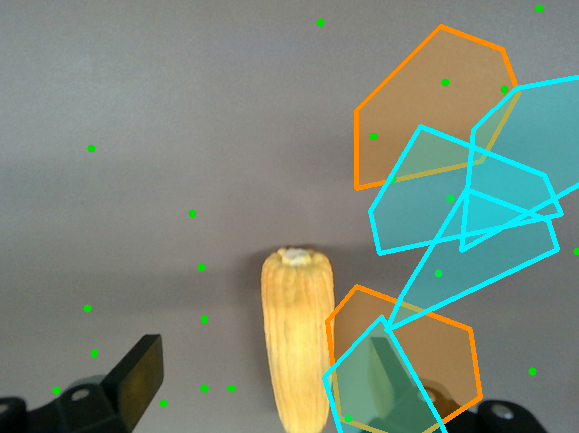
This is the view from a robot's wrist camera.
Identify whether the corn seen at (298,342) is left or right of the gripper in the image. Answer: For the corn seen at (298,342), it's right.
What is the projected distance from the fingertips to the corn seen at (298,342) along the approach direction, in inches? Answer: About 2.7 inches.
